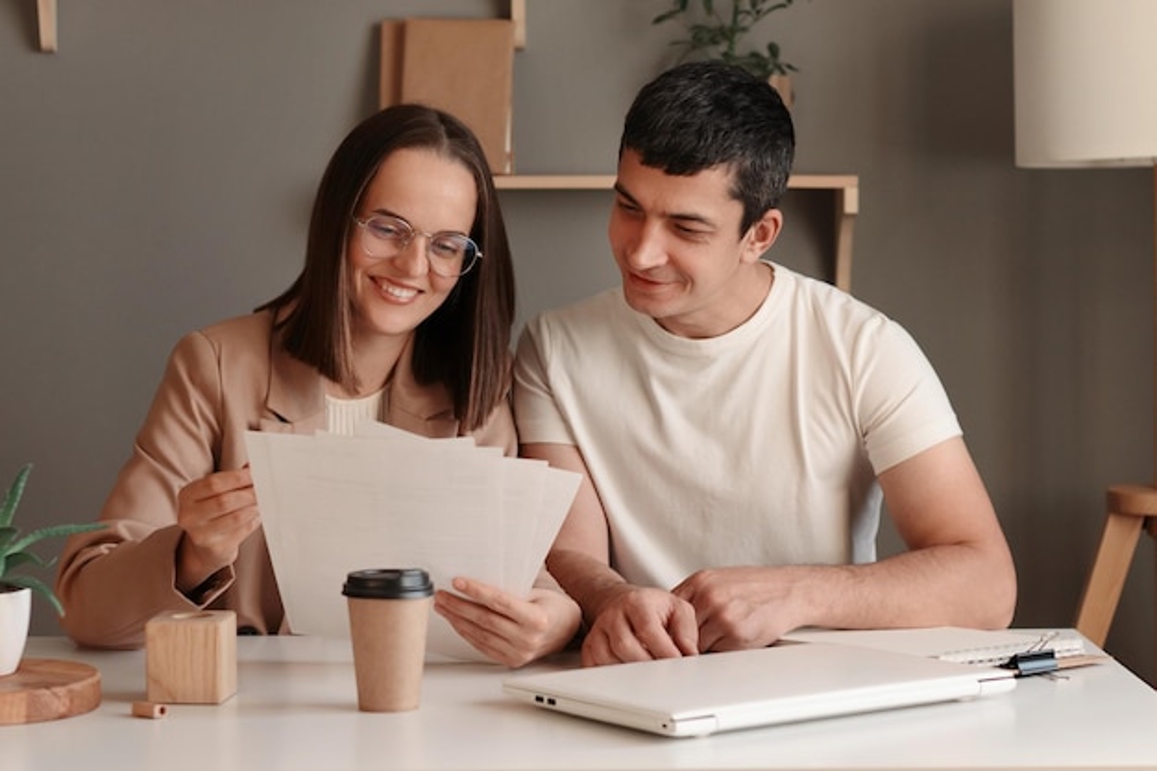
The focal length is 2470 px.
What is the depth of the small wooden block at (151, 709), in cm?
198.7
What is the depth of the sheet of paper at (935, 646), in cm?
225.4
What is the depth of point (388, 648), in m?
1.999
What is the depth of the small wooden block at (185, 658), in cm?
204.2
